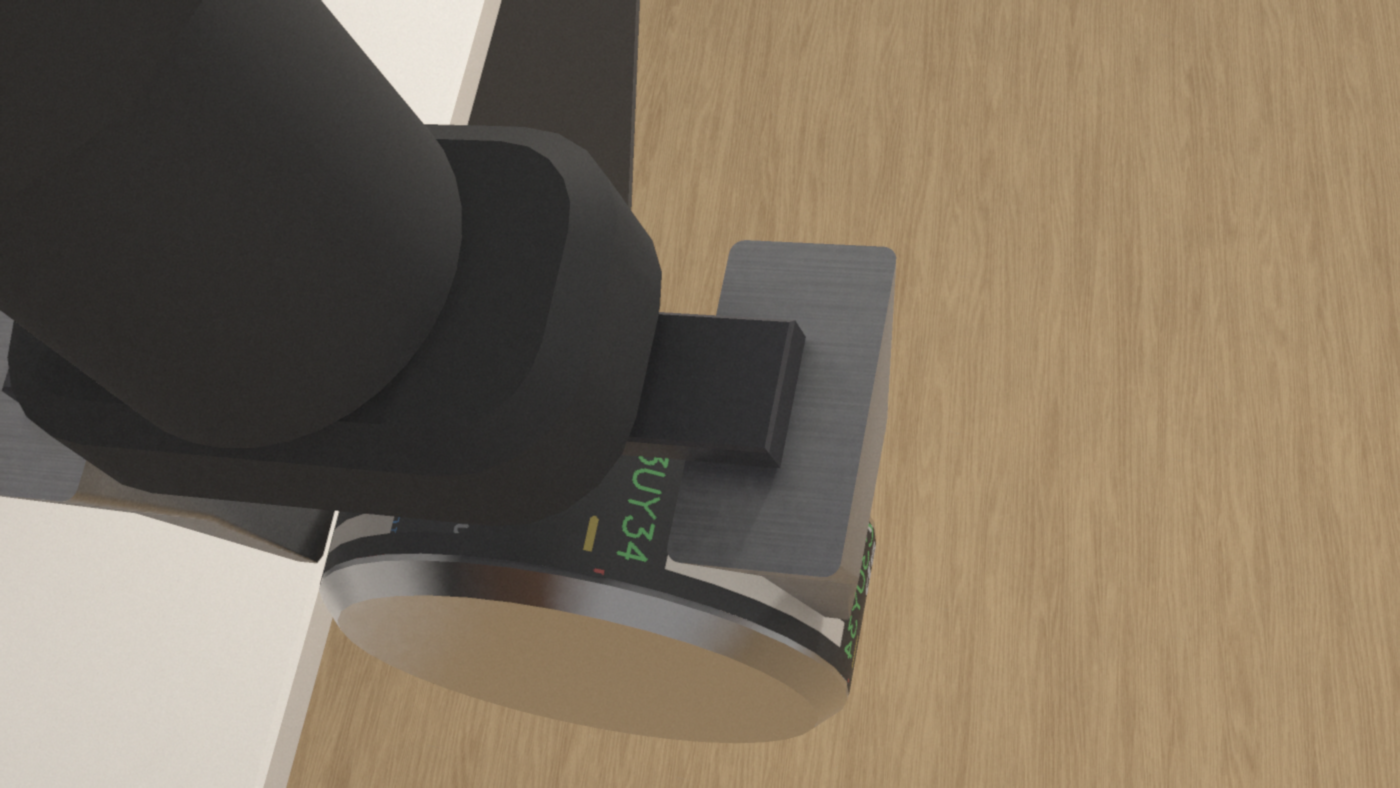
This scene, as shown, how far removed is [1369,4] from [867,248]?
1884 millimetres

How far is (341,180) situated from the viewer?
0.801 ft

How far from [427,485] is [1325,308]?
1624 mm

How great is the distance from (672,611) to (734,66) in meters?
1.657

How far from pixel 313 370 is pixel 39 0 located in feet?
0.233

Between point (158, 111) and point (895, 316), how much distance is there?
157.8 cm

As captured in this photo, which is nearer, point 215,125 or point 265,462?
point 215,125

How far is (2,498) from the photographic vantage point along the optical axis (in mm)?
663

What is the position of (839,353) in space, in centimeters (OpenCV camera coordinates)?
(1.7, -0.5, 29.0)

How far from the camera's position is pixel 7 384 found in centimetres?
31.9

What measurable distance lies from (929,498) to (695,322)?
1.388 meters

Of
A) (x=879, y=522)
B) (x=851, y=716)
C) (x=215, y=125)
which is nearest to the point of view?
(x=215, y=125)

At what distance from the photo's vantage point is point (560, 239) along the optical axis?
0.271 meters

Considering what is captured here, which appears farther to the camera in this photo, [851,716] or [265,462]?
[851,716]

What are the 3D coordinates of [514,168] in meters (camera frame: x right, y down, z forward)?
(-0.022, -0.026, 0.277)

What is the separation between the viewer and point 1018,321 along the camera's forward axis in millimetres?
1786

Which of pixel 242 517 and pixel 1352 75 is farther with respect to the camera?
pixel 1352 75

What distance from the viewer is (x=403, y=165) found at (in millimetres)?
257

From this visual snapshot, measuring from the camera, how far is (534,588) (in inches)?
13.20

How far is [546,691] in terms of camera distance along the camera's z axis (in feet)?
1.273

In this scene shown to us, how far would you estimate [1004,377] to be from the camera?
68.77 inches

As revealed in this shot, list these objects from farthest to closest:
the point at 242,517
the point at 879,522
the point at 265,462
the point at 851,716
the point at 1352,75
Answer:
the point at 1352,75 > the point at 879,522 > the point at 851,716 > the point at 242,517 > the point at 265,462

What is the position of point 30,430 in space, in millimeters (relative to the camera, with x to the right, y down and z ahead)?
(-91, 5, 322)
